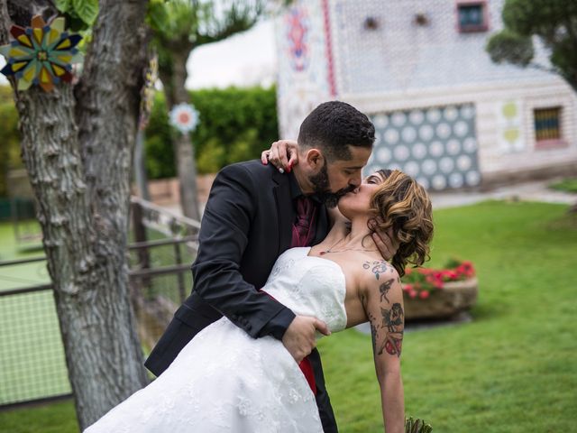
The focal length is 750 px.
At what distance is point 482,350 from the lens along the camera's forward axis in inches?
255

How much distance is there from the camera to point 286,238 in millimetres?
2922

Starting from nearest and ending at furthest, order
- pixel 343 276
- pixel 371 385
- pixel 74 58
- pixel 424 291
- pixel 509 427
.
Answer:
pixel 343 276, pixel 74 58, pixel 509 427, pixel 371 385, pixel 424 291

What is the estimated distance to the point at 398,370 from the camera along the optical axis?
2715 millimetres

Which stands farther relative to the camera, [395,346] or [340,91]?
[340,91]

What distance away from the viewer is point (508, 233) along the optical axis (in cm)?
1238

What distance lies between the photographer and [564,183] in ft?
60.5

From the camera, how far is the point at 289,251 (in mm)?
2879

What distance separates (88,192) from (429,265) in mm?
7191

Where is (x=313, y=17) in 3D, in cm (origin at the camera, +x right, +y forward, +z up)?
(65, 1978, 523)

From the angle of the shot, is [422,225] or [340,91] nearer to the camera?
[422,225]

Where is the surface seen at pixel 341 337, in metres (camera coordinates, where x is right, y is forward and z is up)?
(0.53, 7.52, -1.21)

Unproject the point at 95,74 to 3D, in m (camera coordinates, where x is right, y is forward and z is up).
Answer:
(-1.05, 4.09, 0.77)

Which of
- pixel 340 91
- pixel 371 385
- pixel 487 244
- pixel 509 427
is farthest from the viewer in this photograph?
pixel 340 91

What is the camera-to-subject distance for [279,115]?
23.5m

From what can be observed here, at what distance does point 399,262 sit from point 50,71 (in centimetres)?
196

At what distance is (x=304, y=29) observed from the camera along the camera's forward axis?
802 inches

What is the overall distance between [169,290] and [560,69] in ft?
26.9

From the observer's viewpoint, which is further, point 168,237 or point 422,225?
point 168,237

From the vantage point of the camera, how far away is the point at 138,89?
4230mm

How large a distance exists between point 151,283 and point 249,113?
2037 centimetres

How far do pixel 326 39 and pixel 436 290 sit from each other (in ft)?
43.3

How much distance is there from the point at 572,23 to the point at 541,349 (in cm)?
684
